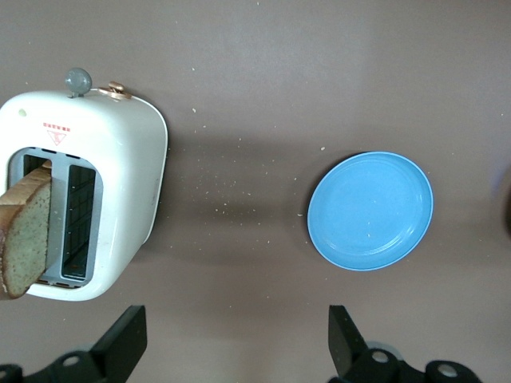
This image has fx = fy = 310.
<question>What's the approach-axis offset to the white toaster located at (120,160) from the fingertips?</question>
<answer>I'd say 14.2 cm.</answer>
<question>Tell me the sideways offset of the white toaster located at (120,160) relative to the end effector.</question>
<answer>12.4 cm left, approximately.</answer>
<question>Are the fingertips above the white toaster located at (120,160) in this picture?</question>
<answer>No.</answer>
